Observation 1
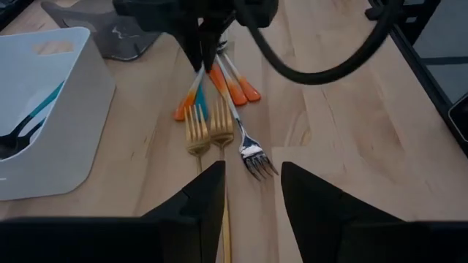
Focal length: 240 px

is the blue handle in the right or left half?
left

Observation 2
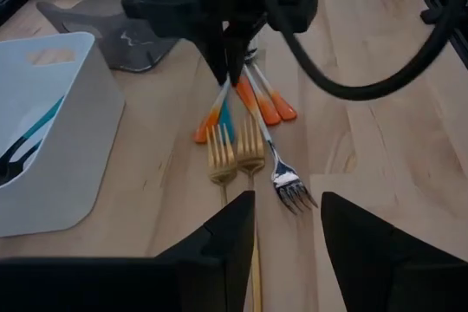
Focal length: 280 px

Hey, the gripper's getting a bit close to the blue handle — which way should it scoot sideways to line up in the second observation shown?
left

